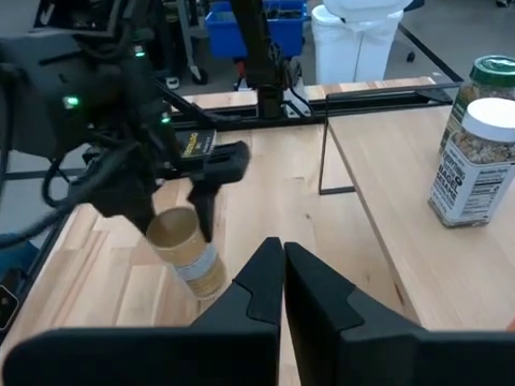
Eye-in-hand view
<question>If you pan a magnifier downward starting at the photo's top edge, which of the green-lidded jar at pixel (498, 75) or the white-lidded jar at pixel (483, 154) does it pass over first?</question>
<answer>the green-lidded jar</answer>
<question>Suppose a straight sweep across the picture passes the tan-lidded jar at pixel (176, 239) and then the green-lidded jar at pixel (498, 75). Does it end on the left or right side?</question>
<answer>right</answer>
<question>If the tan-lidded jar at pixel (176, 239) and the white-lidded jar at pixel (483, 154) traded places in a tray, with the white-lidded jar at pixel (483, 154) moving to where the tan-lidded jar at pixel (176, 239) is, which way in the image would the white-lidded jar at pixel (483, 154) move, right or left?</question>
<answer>left</answer>
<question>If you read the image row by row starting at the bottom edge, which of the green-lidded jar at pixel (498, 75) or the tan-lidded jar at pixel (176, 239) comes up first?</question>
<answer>the tan-lidded jar</answer>
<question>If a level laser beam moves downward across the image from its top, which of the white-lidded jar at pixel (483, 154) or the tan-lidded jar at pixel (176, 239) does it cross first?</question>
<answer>the white-lidded jar</answer>
